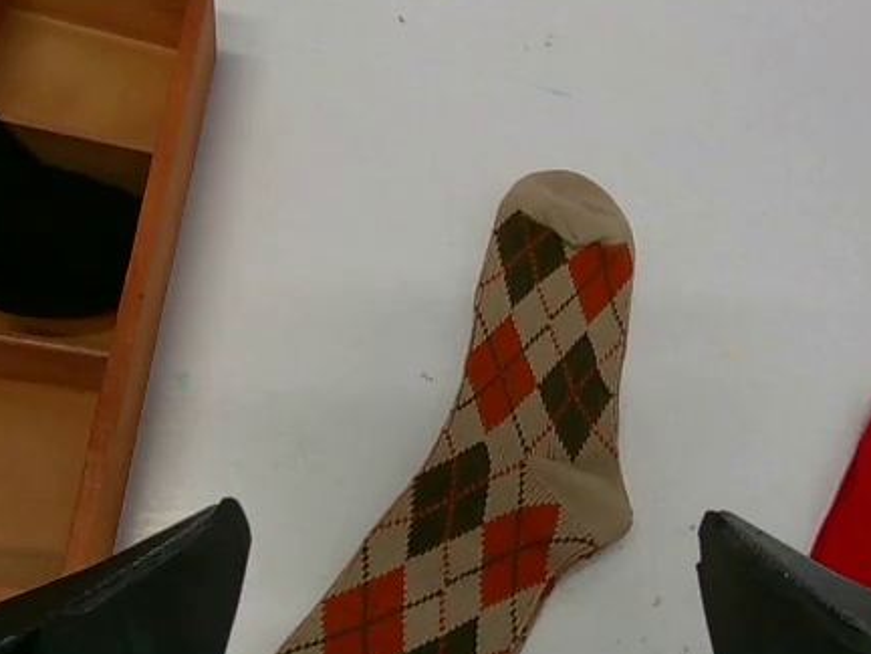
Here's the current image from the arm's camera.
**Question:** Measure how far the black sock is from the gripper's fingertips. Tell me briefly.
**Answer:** I estimate 24.4 centimetres.

